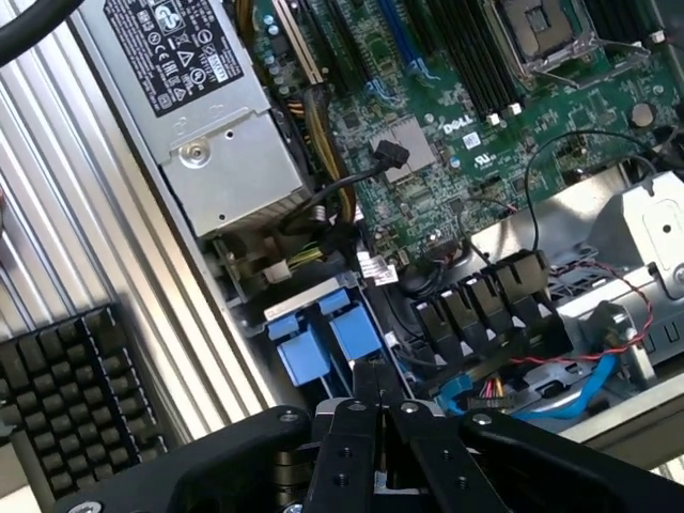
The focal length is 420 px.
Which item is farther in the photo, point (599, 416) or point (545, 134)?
point (545, 134)

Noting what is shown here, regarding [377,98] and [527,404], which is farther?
[377,98]

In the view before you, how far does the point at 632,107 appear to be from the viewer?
14.62 inches

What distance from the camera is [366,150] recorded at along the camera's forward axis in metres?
0.370

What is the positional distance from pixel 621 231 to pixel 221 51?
11.58 inches

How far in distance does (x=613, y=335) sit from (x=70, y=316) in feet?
1.443

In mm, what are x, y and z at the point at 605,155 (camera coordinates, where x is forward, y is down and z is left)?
(374, -95, -237)

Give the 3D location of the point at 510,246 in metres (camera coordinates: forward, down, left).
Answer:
(0.390, -0.014, -0.157)

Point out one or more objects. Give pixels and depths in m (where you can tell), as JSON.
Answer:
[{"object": "disk", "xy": [306, 360], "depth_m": 0.238}, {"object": "blue cable", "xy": [587, 389]}, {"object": "black ribbed block", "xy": [75, 395], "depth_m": 0.363}]

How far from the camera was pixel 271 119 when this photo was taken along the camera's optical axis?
0.222 m

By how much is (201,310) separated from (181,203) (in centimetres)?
19.6

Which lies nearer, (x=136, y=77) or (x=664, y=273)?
(x=136, y=77)

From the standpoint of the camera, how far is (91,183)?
0.386 meters

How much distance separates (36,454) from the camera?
0.367 metres

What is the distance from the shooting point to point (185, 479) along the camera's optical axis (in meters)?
0.080

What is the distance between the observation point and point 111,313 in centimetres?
37.2

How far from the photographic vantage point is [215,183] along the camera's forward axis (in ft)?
0.726

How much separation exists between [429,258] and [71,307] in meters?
0.336
